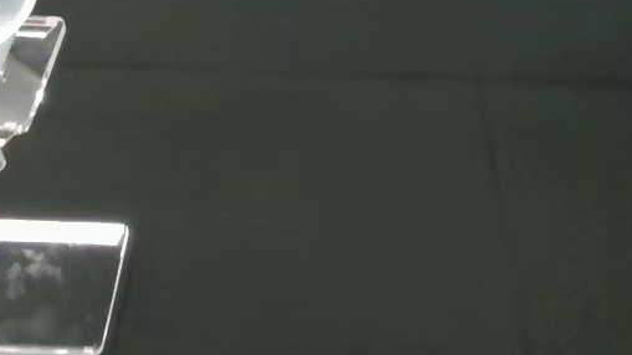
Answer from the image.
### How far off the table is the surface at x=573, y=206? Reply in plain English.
It's 0.000 m up.

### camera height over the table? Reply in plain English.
The camera is at 0.418 m.

